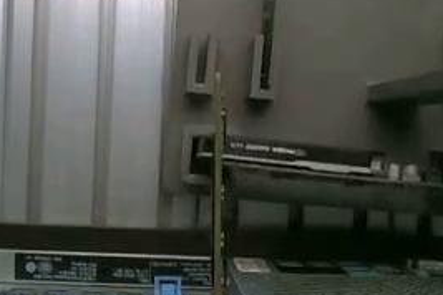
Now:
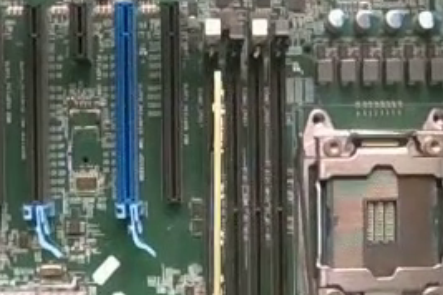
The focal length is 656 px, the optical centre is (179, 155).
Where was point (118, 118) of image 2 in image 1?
out of view
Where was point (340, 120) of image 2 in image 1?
out of view
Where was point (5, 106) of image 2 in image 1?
out of view
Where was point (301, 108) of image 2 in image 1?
out of view
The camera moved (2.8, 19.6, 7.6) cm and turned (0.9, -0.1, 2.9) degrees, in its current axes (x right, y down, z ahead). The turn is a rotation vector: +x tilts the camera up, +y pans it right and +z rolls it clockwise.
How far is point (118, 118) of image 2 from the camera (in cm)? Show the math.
Match in image 1: out of view, so can't triangulate
Estimated depth ≈ 29.1 cm
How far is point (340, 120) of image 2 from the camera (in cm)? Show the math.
Match in image 1: out of view, so can't triangulate
Estimated depth ≈ 29.9 cm
